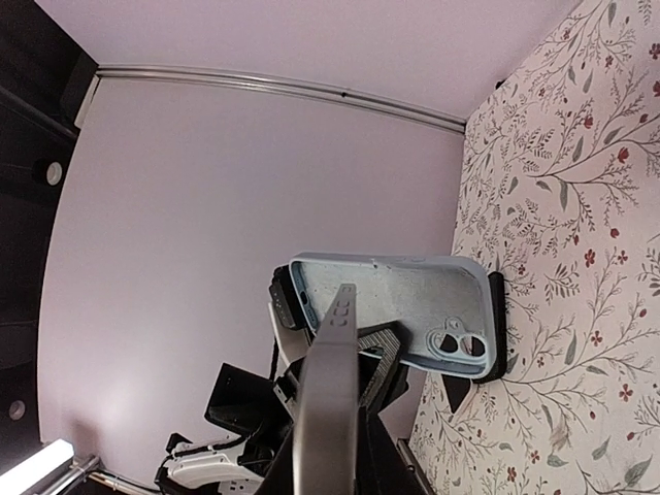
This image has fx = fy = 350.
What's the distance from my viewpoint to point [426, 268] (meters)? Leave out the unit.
0.182
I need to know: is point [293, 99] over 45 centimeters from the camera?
yes
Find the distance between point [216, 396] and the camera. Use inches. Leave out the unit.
11.3
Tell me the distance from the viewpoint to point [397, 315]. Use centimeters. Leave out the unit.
21.2
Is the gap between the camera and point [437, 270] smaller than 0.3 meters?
yes
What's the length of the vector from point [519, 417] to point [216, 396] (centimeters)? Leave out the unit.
32.4
